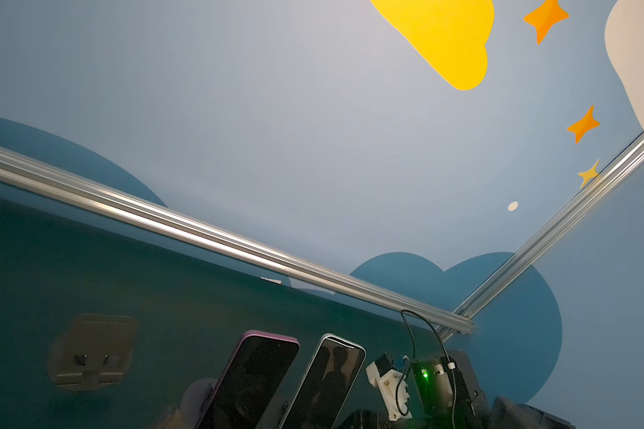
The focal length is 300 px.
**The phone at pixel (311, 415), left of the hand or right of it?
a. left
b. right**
a. left

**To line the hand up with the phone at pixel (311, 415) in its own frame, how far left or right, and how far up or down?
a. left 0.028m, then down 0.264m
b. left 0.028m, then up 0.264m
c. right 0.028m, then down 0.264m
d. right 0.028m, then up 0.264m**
a. left 0.028m, then down 0.264m

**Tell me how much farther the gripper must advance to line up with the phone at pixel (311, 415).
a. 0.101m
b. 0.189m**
b. 0.189m

